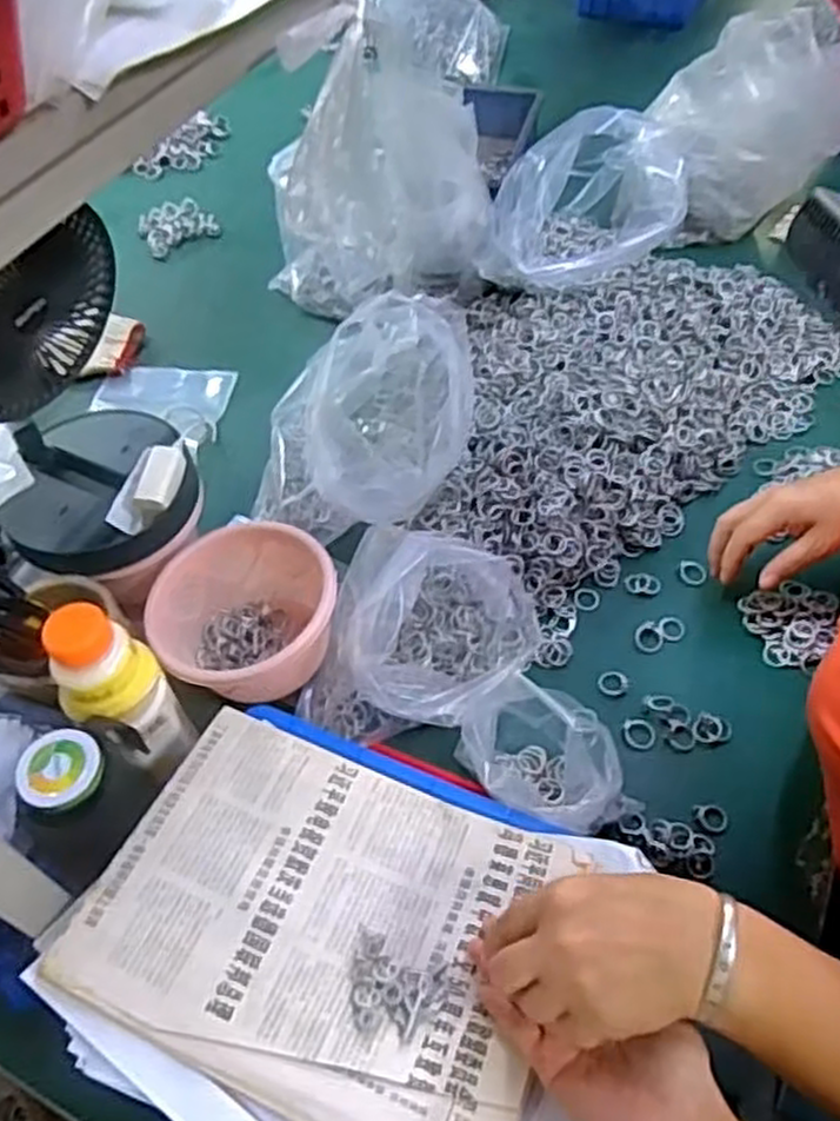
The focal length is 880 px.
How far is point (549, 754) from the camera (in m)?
0.568
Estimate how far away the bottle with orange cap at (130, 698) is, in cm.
59.9
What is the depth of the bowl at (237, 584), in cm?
71.3
